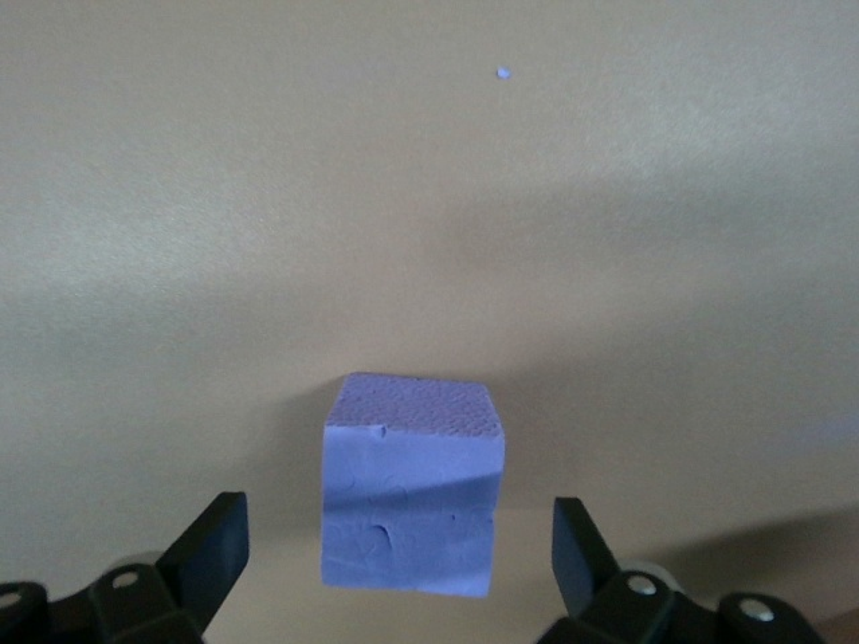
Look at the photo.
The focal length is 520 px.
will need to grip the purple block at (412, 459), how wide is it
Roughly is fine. 6 cm
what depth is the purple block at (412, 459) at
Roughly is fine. 17 cm
